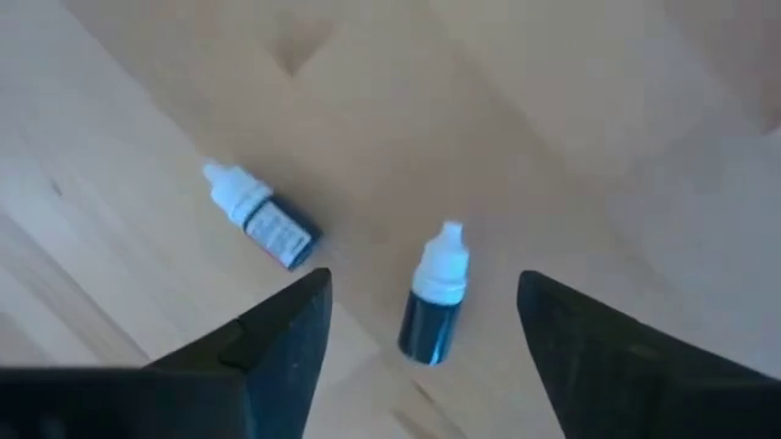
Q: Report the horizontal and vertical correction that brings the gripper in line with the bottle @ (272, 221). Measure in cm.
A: Left 5.0cm, up 0.8cm
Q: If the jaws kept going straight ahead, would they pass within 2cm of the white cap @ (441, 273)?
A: Yes
